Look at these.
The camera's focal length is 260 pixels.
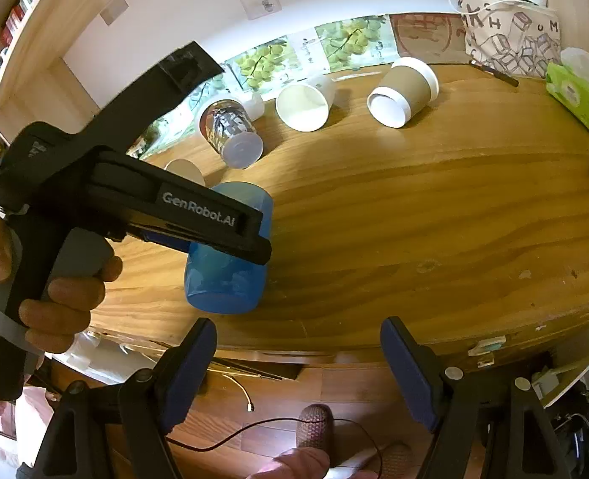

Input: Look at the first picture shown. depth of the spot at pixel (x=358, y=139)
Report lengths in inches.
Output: 11 inches.
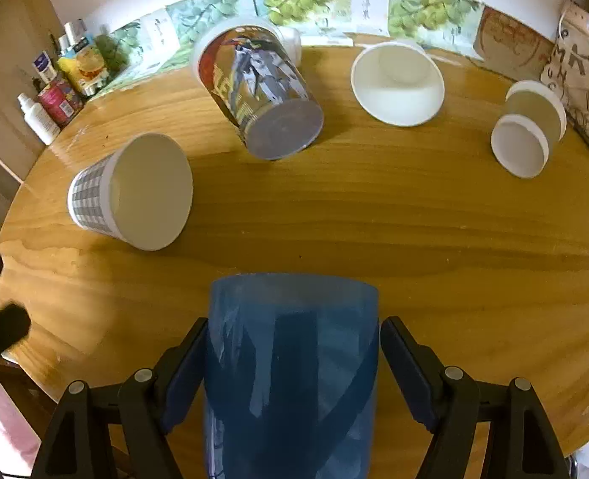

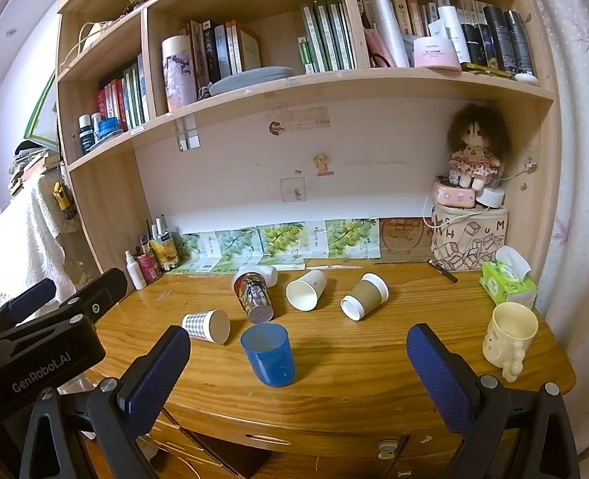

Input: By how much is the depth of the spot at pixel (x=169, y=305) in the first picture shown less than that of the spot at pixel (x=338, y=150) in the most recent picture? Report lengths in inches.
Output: 16 inches.
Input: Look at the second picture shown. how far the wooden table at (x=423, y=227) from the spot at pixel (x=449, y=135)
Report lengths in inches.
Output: 4 inches.
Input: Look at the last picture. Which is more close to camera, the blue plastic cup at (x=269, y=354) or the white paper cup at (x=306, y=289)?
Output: The blue plastic cup.
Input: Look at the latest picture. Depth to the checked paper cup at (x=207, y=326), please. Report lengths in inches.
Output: 18 inches.
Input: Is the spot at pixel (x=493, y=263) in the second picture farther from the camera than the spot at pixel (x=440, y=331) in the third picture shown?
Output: No.
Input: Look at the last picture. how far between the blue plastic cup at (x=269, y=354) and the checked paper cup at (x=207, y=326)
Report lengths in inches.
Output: 7 inches.
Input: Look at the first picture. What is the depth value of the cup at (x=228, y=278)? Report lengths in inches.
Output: 6 inches.
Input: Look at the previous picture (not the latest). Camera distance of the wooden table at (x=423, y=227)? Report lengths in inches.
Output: 6 inches.
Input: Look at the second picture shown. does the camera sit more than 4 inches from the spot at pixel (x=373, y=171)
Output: Yes.
